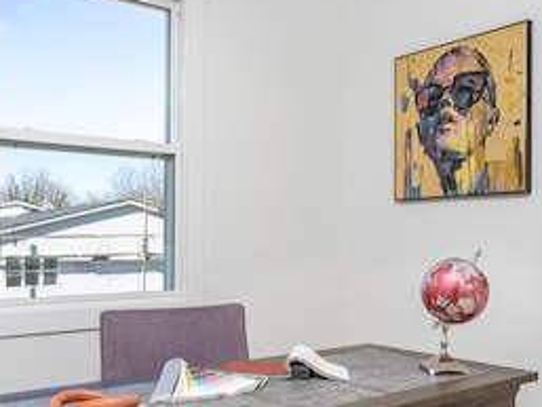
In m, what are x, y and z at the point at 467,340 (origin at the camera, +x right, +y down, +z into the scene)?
(0.87, 0.62, 2.85)

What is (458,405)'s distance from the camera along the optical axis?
1725 mm

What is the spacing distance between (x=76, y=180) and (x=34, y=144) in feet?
0.73

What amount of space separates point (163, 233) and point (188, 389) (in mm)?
1482

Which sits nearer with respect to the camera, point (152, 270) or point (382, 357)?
point (382, 357)

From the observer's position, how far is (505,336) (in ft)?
8.94

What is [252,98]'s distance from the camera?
322cm

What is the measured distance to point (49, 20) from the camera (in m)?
2.79

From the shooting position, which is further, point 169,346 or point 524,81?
point 524,81

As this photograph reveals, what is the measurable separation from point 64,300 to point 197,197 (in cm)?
73

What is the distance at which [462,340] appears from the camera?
9.41ft

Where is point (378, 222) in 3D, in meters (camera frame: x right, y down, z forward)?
(0.56, 0.11, 3.36)

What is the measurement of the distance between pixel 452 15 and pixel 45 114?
1.85m

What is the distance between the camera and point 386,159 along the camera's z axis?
333 cm

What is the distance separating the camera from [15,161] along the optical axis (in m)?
2.66

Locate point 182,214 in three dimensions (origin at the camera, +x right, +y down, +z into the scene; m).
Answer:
(-0.40, 0.06, 2.97)

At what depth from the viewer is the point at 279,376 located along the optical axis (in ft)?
5.94

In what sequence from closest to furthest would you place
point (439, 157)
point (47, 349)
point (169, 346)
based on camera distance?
point (169, 346)
point (47, 349)
point (439, 157)

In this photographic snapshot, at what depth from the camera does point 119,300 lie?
2.81 metres

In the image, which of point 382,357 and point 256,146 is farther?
point 256,146

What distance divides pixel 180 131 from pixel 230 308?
1.04m

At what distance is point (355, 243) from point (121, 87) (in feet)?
4.69

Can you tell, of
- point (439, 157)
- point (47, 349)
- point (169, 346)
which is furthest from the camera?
point (439, 157)
